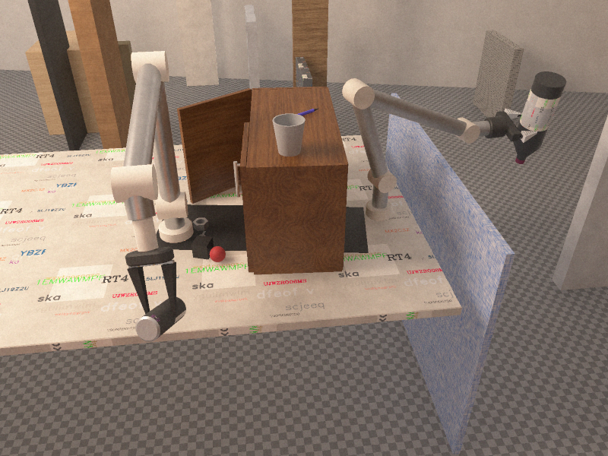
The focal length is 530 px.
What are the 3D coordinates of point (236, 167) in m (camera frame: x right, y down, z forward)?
(-0.185, -0.166, 1.464)

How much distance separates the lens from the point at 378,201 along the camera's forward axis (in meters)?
1.58

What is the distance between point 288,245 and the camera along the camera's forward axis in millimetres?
1343

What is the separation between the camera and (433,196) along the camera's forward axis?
1.64 m

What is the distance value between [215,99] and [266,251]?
1.697 ft

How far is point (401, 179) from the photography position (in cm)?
197.5

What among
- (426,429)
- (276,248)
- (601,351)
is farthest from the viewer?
(601,351)

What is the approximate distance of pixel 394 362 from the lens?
6.347ft

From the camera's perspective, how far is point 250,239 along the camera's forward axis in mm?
1336

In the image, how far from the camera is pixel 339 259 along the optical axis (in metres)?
1.38

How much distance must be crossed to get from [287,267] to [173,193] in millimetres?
372

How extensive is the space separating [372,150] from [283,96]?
0.33m

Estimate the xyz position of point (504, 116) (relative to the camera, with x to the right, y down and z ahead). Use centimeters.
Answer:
(63.2, -35.1, 168.0)

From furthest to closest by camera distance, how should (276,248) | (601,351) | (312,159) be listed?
(601,351), (276,248), (312,159)

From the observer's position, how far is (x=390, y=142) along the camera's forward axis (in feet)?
6.88

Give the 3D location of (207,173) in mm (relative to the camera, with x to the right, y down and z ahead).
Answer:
(-301, -170, 1665)

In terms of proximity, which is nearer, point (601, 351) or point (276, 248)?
point (276, 248)

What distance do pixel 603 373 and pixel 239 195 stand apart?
4.709 feet

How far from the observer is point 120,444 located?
1665 mm

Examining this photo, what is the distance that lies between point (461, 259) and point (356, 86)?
54.6cm

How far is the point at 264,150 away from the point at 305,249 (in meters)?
0.27

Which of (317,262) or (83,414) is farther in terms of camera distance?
(83,414)

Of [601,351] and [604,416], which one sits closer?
[604,416]
